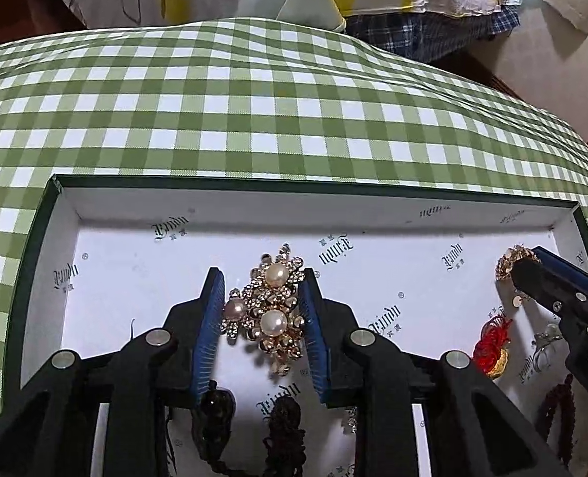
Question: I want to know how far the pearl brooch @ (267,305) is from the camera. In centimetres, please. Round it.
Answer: Close to 12 centimetres.

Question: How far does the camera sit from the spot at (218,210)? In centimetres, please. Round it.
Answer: Looks like 13 centimetres.

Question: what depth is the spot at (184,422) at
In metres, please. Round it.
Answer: That's 0.10 metres.

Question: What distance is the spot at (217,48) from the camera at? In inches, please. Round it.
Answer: 8 inches from the camera.

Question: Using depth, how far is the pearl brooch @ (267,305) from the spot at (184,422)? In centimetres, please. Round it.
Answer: Looks like 6 centimetres.

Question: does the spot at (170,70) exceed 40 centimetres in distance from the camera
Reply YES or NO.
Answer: NO.

